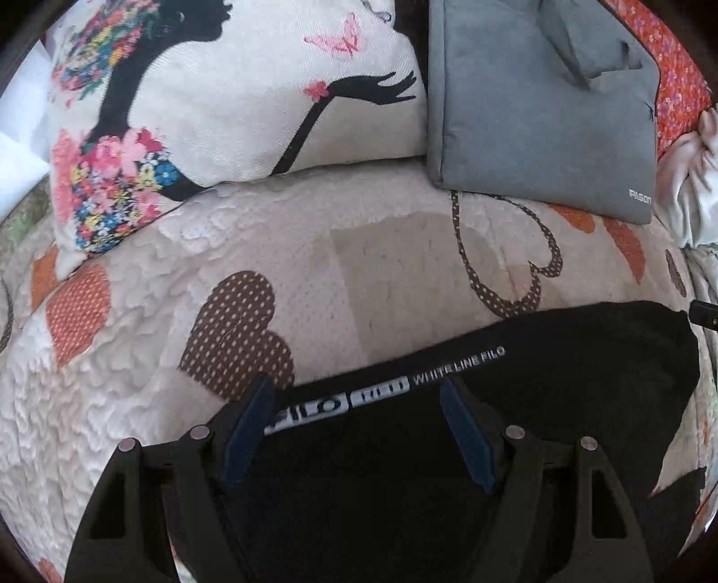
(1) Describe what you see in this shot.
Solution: A two-fingered gripper hovers over a black garment with a lettered waistband on a heart-patterned quilt, with a printed cushion and a grey bag behind it.
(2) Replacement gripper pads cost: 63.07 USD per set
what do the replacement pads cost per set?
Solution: They cost 63.07 USD per set.
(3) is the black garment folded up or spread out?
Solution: Spread out
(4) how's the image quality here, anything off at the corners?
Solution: A bit soft, with dark corners
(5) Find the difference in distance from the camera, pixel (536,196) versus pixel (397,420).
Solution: The camera's distance to pixel (536,196) is greater than its distance to pixel (397,420) by 0.079 m.
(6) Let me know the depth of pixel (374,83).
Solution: Relative to the camera, pixel (374,83) sits at a depth of 0.144 m.
